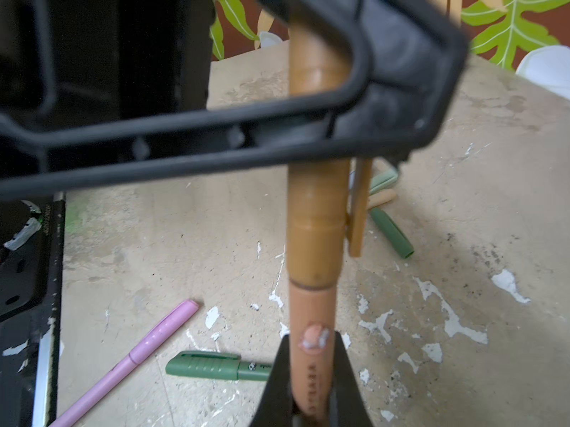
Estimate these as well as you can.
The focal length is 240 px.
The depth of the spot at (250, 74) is forty-six centimetres.
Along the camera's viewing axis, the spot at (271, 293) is twenty-three centimetres out.
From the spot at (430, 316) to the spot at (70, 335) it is thirty-two centimetres.
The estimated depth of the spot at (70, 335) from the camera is twenty-three centimetres.
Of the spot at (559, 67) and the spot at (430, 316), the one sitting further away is the spot at (559, 67).
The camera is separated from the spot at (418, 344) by nineteen centimetres.
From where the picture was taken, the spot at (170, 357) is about twenty-one centimetres away.
